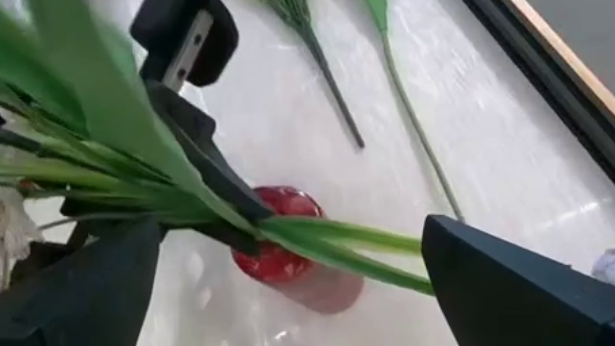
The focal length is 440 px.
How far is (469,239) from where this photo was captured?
9.5 centimetres

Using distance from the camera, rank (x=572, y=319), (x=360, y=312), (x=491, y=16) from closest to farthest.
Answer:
1. (x=572, y=319)
2. (x=360, y=312)
3. (x=491, y=16)

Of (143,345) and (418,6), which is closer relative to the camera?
(143,345)

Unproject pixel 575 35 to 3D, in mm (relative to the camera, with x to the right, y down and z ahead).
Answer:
(738, -382, 1288)

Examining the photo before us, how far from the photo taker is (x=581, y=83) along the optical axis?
13.23 inches

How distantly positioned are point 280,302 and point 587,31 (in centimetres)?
133.8

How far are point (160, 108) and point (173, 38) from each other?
0.038 metres

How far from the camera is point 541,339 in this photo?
7.6 cm

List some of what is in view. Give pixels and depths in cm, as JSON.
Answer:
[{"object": "red vase", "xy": [271, 264], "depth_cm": 21.7}]

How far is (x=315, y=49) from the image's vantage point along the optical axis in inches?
15.46

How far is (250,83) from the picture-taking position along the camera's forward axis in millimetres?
394

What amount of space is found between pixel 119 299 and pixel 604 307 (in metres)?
0.078

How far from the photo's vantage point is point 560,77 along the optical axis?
0.343 metres

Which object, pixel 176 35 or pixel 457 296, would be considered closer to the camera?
pixel 457 296

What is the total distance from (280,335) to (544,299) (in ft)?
0.863

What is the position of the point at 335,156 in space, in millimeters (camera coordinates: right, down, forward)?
(22, -14, 357)

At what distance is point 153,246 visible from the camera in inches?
3.80

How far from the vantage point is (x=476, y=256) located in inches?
3.56
